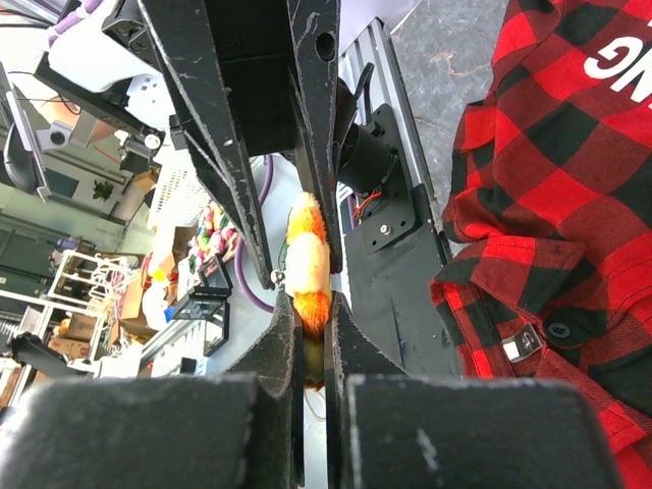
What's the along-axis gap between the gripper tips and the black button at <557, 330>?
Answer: Estimated 0.034 m.
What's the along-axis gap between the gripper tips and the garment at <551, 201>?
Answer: Estimated 0.119 m.
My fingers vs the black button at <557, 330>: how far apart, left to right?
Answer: It's 0.144 m right.
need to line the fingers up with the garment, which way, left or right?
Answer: Right, that's it.
